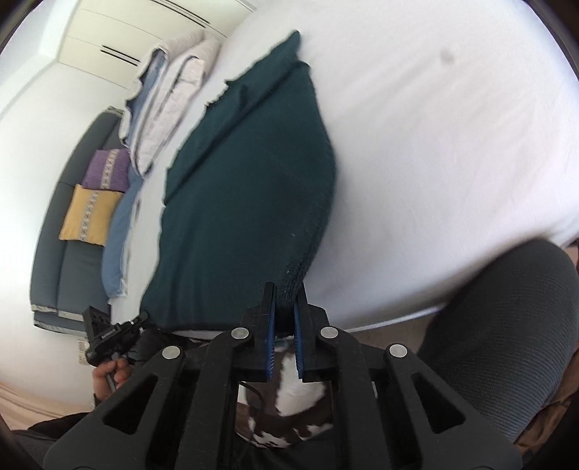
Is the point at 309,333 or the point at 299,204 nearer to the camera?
the point at 309,333

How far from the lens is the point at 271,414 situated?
7.54 inches

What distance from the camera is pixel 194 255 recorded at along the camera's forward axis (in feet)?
1.046

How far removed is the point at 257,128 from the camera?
0.291 m

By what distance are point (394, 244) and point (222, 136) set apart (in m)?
0.354

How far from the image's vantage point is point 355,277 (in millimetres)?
147

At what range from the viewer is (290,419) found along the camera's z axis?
17.7 centimetres

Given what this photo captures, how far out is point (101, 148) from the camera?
1.317 meters

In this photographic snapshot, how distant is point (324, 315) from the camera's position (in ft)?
0.309

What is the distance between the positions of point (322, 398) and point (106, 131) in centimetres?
228.5

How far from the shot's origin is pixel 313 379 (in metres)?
0.068

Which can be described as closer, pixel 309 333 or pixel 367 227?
pixel 309 333

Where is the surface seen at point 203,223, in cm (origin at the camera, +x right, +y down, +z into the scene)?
(-12.5, -2.0, 32.6)

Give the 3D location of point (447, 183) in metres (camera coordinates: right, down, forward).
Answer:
(0.104, -0.034, 0.114)

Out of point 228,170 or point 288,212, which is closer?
point 288,212

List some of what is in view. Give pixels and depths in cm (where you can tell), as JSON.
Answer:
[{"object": "yellow cushion", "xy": [88, 216]}, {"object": "purple cushion", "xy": [107, 169], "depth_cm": 120.5}, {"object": "wide bed", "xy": [452, 144], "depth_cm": 11.4}, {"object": "dark grey sofa", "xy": [54, 231]}]

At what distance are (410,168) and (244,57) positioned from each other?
2.051 feet

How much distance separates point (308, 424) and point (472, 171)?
265 mm
